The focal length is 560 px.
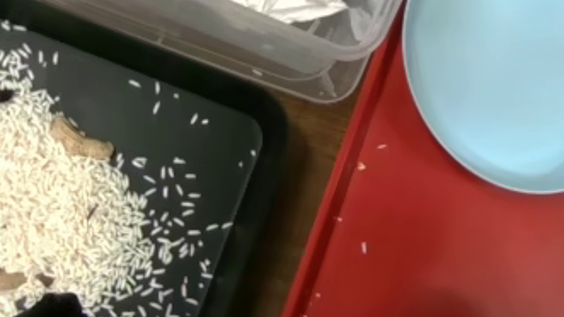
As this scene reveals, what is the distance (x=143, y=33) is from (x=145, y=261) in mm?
126

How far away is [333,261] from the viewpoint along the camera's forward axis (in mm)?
331

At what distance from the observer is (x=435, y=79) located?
34.4cm

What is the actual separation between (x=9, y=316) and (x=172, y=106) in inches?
5.26

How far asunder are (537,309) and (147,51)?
288 mm

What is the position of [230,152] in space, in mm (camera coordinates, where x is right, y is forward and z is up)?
(-28, 327, 4)

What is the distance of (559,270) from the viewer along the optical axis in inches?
13.82

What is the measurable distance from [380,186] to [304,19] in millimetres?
111

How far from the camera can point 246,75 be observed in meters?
0.329

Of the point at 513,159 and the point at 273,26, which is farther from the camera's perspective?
the point at 513,159

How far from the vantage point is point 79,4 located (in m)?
0.316

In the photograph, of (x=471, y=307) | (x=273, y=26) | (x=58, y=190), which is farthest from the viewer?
(x=471, y=307)

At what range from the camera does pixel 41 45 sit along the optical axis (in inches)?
12.46

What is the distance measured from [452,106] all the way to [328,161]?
89mm

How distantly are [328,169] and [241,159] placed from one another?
0.052 meters

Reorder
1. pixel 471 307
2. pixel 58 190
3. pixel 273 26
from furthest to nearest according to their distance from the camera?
pixel 471 307
pixel 58 190
pixel 273 26

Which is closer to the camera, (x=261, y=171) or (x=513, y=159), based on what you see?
(x=261, y=171)

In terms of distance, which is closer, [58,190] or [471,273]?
[58,190]

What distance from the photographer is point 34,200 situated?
1.014 feet

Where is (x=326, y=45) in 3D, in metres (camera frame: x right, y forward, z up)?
(0.020, 0.238, 0.049)

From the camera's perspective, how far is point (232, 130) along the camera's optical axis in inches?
12.90

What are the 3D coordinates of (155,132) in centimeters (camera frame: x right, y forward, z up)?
(-6.9, 32.2, 1.5)

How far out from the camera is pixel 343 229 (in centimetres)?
33.3
